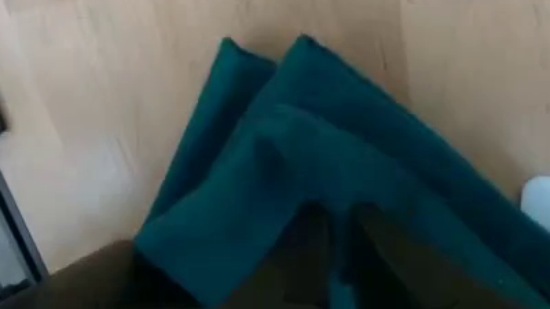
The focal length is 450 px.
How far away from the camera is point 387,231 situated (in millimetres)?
86

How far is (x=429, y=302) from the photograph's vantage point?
0.060 meters

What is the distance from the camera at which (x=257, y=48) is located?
0.449ft

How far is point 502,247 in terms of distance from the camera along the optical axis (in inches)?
4.32

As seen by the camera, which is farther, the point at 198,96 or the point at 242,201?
the point at 198,96

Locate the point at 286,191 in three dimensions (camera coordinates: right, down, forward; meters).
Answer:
(0.003, 0.009, 0.112)

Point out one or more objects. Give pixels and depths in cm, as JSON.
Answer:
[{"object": "dark green cloth", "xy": [311, 155], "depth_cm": 10.9}]

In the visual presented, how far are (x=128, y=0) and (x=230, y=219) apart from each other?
0.085 metres

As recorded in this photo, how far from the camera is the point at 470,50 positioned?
0.113 m

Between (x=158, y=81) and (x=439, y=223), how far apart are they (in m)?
0.103

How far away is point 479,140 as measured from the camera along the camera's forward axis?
0.397 ft

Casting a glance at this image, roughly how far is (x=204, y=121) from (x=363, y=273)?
72 millimetres

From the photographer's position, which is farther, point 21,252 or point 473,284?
point 21,252

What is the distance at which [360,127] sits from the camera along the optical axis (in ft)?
0.377

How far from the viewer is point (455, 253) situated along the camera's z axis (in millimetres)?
106

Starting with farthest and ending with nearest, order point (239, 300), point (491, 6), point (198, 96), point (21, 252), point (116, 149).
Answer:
point (21, 252) > point (116, 149) > point (198, 96) > point (491, 6) > point (239, 300)

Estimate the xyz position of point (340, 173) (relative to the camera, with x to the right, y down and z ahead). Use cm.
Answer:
(1.6, 0.5, 10.8)

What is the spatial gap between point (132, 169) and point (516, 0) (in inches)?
5.68
